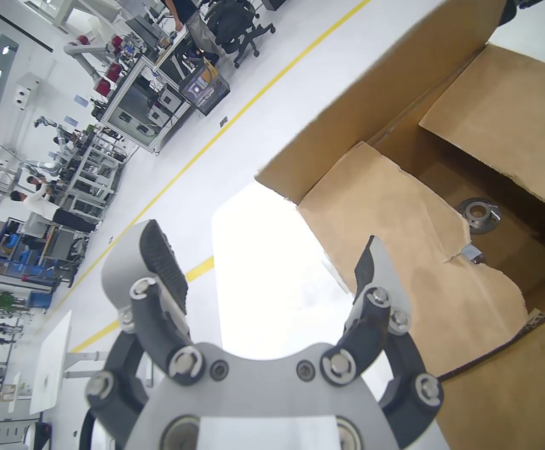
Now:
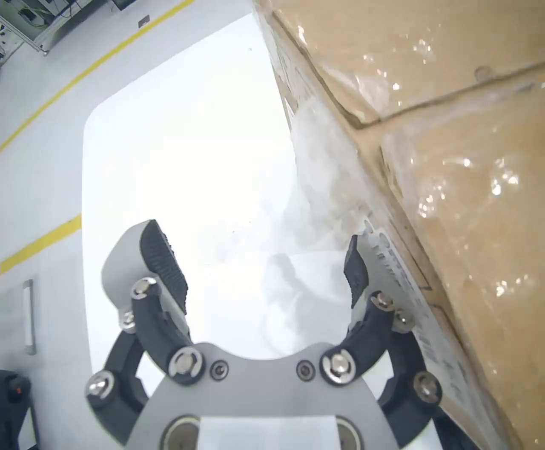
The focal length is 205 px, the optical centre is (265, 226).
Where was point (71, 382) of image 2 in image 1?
hidden
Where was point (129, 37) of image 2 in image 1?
[215, 135]
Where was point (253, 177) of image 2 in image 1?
[319, 251]
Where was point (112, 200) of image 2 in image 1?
[233, 267]
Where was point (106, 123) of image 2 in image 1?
[224, 219]
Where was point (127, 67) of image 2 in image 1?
[216, 157]
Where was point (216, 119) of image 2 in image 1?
[292, 214]
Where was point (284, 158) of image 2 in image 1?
hidden
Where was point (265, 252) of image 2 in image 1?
[331, 300]
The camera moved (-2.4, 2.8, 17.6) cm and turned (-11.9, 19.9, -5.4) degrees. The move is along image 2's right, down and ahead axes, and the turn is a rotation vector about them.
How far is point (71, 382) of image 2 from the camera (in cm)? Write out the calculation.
Same point in image 1: hidden, so can't triangulate
Depth ≈ 100.5 cm
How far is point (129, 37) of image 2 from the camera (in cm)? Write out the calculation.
Same point in image 1: (215, 135)
Lens distortion: too large to triangulate
Depth ≈ 151.8 cm
